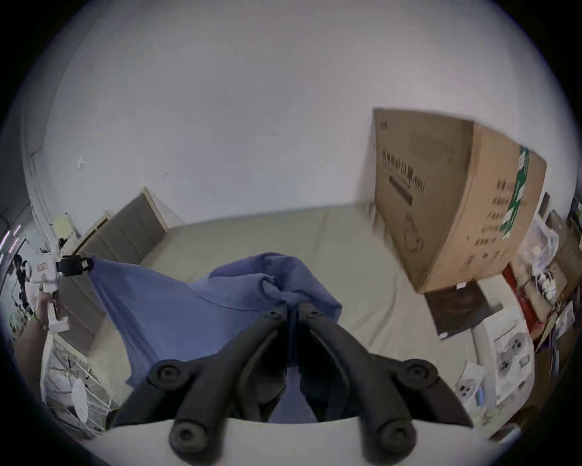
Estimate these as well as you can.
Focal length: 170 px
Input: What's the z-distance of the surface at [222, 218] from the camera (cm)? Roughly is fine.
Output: Around 107 centimeters.
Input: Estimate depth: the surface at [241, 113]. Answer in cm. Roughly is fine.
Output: 69 centimeters, roughly.
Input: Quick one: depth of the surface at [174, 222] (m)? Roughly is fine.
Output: Close to 1.15 meters.
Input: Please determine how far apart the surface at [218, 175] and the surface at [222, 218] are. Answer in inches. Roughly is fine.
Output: They're about 11 inches apart.
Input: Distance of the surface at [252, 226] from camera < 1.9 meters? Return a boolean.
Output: True
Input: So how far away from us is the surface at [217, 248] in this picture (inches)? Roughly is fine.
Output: Roughly 32 inches from the viewpoint.
